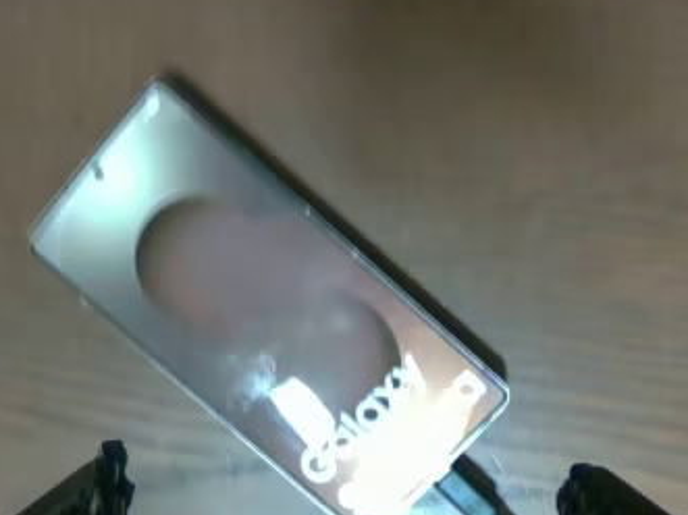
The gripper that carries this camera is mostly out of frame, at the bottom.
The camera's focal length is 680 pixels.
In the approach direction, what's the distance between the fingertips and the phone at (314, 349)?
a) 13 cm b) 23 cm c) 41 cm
a
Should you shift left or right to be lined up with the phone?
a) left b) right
a
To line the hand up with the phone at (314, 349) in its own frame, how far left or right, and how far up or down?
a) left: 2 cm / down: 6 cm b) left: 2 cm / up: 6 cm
a
